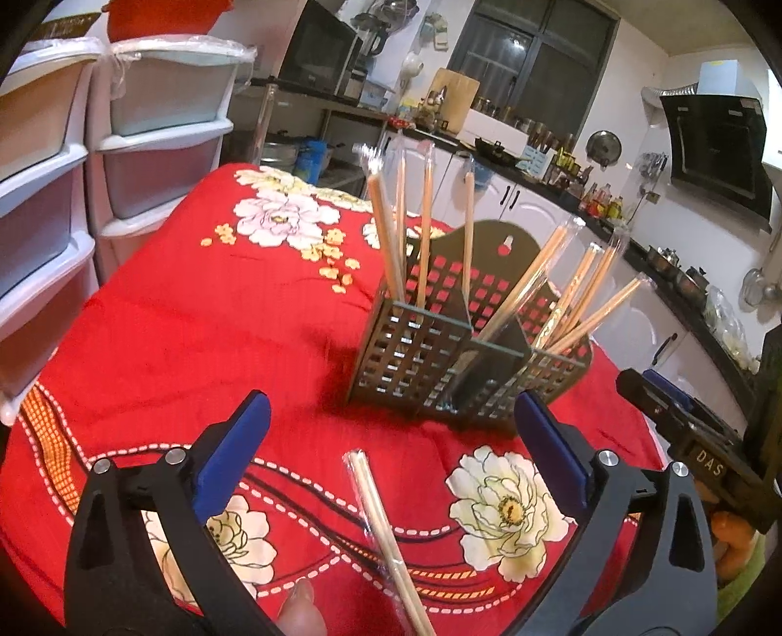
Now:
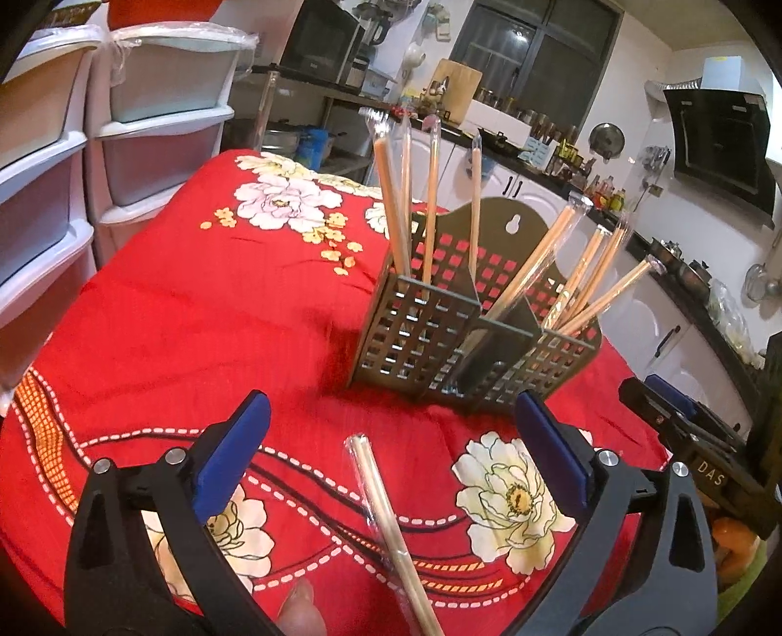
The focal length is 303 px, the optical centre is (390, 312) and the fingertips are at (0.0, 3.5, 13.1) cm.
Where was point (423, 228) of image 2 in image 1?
[418, 251]
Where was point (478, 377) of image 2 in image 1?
[472, 393]
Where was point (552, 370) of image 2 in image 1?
[543, 387]
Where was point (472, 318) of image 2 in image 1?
[464, 340]
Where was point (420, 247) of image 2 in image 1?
[415, 269]
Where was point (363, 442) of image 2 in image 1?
[360, 457]
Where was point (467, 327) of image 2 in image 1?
[459, 348]
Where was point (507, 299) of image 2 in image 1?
[499, 318]
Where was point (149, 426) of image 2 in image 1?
[155, 441]
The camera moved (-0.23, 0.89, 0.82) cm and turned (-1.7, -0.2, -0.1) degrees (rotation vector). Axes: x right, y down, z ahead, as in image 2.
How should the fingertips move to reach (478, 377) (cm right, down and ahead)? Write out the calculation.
Match in image 1: (472, 393)
Lens distortion: small
Corrected for the turn = (472, 393) rotated by (1.7, 0.2, 0.1) degrees = (472, 384)
Parallax in y = 384 - 377 = 7 px, too small to triangulate
Depth ≈ 22.4 cm
Right of the camera ≈ 6.9 cm
Down from the camera ≈ 5.0 cm
From the fingertips = (right, down, depth) - fingertips = (6.9, 5.0, 22.4) - (0.0, 3.5, 13.1) = (6.9, 1.5, 9.3) cm
Between the fingers? no
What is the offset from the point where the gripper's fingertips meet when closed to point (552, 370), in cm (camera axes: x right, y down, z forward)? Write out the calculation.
Match in image 1: (543, 387)
Lens distortion: too large to triangulate
Depth ≈ 21.2 cm
Right of the camera ≈ 12.9 cm
Down from the camera ≈ 4.6 cm
From the fingertips = (right, down, depth) - fingertips = (12.9, 4.6, 21.2) - (0.0, 3.5, 13.1) = (12.9, 1.1, 8.1) cm
Between the fingers? no
